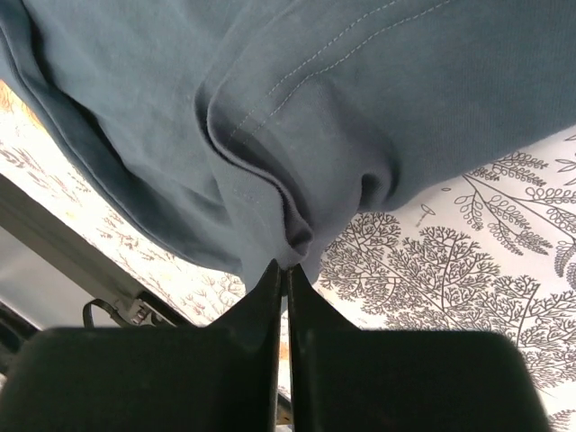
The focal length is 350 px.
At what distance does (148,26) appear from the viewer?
13.3cm

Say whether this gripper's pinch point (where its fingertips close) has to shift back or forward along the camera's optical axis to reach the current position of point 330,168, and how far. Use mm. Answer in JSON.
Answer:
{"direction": "back", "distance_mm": 25}

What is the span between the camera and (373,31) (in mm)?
102

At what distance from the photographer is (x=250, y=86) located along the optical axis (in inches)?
4.75

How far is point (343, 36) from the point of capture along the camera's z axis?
0.105 m

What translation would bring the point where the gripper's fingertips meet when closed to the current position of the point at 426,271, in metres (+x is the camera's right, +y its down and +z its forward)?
(0.064, 0.004, 0.010)

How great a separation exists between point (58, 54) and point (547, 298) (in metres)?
0.233

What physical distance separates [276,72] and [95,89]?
9.1 centimetres

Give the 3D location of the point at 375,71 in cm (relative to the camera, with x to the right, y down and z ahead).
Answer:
(2.7, -4.6, 10.8)

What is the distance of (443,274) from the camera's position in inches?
6.16

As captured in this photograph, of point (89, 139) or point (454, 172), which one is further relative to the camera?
point (89, 139)

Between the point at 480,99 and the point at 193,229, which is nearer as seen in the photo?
the point at 480,99

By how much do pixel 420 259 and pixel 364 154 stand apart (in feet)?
0.209

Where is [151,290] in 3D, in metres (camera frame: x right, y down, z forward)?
(-0.122, 0.062, 0.313)

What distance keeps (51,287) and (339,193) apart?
0.474 metres

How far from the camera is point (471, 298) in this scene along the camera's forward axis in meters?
0.158

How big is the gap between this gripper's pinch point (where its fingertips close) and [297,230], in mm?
19

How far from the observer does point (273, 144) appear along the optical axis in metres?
0.130

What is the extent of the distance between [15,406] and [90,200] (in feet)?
0.853

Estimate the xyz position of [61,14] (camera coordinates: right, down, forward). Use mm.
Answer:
(-92, -83, 142)

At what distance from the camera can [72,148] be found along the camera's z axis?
172 millimetres

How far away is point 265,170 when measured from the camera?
0.134m

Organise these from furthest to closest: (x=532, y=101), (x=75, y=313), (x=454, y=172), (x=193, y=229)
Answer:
1. (x=75, y=313)
2. (x=193, y=229)
3. (x=454, y=172)
4. (x=532, y=101)

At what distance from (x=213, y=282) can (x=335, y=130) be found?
6.64 inches

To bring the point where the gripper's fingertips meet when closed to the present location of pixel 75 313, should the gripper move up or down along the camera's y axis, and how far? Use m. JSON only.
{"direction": "down", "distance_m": 0.111}

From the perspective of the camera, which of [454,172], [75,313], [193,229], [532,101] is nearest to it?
[532,101]

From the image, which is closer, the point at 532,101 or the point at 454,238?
the point at 532,101
